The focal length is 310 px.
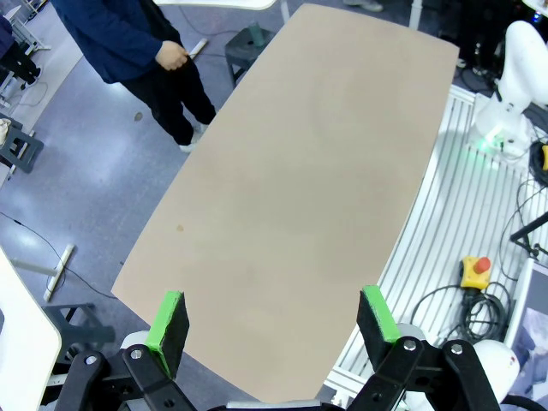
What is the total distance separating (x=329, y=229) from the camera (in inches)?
28.23

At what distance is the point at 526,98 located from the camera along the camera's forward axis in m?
0.617

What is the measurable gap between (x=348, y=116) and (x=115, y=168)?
72.64 inches

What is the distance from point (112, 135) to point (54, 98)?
52.96 inches

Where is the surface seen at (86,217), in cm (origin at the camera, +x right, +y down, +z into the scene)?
(-135.6, 4.1, 198.5)

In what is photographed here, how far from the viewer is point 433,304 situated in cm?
73.7

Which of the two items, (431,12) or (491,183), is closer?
(491,183)

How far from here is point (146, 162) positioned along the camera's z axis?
6.583 feet

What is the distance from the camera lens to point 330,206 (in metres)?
0.735

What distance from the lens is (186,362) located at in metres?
1.567

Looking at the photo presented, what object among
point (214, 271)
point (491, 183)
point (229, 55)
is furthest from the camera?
point (229, 55)

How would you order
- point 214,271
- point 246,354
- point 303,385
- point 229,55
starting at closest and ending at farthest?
point 303,385 → point 246,354 → point 214,271 → point 229,55

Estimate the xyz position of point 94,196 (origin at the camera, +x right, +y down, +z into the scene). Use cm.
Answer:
(-130.2, -11.0, 202.3)

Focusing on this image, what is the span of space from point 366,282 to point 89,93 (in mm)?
2952

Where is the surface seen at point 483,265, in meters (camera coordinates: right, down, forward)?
(0.526, 0.136, 0.645)

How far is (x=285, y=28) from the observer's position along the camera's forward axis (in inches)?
38.15

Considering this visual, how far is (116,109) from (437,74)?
2380 mm

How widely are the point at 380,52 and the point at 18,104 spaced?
4239mm

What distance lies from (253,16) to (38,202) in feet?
8.134

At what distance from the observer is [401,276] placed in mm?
781

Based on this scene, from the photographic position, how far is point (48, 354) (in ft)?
2.457

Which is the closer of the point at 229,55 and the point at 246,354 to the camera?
the point at 246,354

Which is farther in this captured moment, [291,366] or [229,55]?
[229,55]
